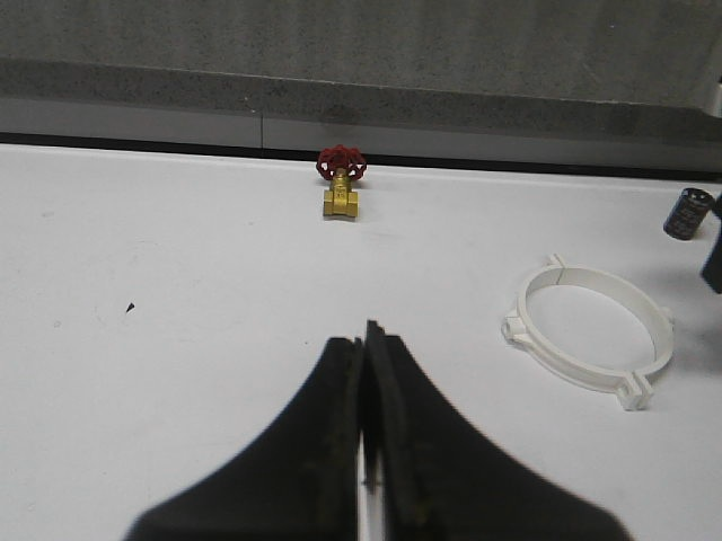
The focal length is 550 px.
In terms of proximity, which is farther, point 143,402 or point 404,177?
point 404,177

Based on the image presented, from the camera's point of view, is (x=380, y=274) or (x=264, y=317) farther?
(x=380, y=274)

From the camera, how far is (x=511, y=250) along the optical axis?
53.5 centimetres

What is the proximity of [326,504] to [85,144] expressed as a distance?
63.4 cm

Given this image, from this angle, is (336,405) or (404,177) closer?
(336,405)

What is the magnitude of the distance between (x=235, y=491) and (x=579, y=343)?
0.437 meters

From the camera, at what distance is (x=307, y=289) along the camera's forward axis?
47.0cm

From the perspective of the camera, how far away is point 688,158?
647 mm

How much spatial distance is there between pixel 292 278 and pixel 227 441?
15.6cm

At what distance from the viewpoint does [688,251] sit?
55.9 centimetres

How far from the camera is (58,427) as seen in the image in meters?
0.354

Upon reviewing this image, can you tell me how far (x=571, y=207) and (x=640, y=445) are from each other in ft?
0.923

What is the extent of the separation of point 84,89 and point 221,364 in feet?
1.109

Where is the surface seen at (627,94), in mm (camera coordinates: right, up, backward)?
(288, 164, -603)

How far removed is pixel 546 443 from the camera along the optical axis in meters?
0.379

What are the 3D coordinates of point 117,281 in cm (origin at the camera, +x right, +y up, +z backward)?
(-20.0, -2.9, -45.7)

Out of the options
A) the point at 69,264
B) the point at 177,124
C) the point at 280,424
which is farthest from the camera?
the point at 177,124

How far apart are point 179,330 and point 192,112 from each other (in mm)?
263

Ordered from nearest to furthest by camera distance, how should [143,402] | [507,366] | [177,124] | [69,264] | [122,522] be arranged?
[122,522], [143,402], [507,366], [69,264], [177,124]

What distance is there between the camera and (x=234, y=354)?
1.346ft

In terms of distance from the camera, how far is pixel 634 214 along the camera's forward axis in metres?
0.597

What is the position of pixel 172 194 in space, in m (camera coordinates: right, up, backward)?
(-0.189, 0.051, -0.552)

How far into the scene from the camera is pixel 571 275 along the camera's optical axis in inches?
19.75
